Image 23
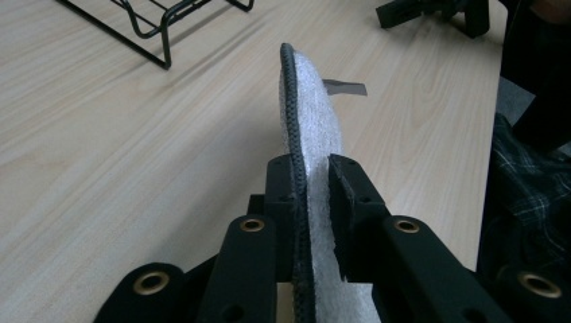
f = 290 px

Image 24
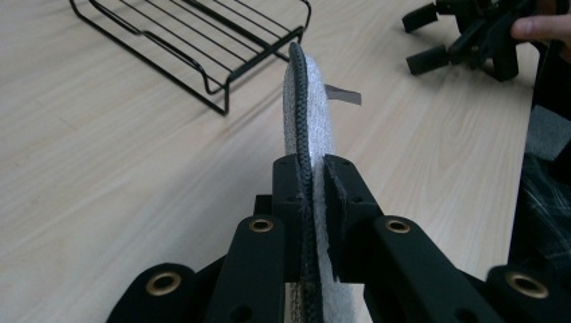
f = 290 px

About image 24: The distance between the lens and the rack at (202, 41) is 30.3 cm.
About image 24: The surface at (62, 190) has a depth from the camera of 18.9 cm.
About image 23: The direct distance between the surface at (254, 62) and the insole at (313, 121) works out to 13.4 cm.
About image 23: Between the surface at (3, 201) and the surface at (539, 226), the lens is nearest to the surface at (3, 201).
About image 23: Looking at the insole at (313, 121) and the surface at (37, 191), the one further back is the surface at (37, 191).
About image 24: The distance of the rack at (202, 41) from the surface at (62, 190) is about 19.3 cm.
